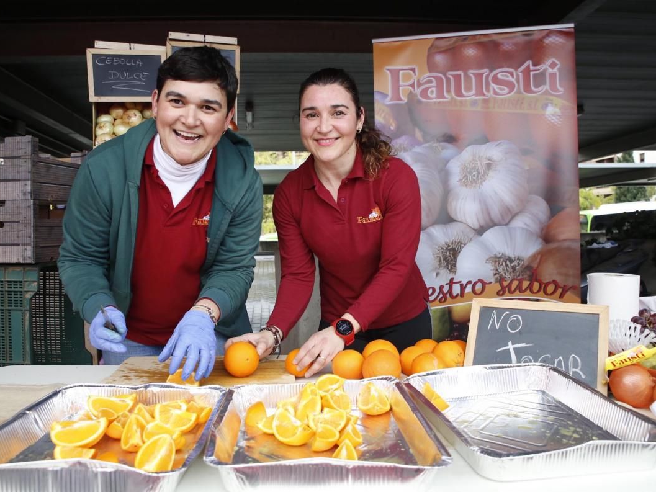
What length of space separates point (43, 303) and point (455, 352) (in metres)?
3.07

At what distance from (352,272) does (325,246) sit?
0.19 meters

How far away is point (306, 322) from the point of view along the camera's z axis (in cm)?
481

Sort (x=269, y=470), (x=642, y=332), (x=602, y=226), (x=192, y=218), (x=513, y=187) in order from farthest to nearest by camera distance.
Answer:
(x=602, y=226)
(x=513, y=187)
(x=192, y=218)
(x=642, y=332)
(x=269, y=470)

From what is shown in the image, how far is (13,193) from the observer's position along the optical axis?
3.36 m

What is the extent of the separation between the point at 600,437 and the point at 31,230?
11.1 ft

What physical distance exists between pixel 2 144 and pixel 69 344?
1.43m

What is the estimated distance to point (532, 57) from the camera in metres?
3.76

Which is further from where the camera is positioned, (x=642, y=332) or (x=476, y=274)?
(x=476, y=274)

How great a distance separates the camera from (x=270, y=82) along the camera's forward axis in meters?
7.14

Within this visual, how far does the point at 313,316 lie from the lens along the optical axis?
482cm

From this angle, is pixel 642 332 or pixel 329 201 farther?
pixel 329 201

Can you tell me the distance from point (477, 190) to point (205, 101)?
240cm

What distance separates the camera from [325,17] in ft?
16.6

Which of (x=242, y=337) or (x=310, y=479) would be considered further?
(x=242, y=337)

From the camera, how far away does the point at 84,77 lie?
680 cm

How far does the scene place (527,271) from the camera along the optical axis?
384 centimetres

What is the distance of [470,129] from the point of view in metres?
3.81

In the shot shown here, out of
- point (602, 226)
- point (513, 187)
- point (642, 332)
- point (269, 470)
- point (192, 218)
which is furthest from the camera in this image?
point (602, 226)

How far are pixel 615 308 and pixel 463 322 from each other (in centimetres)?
208

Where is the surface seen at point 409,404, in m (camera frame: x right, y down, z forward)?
(0.21, 0.41, 1.34)

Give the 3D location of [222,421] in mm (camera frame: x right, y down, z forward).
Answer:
(-254, 422, 1246)

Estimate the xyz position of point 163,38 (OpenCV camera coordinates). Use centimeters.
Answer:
(-160, -203, 505)
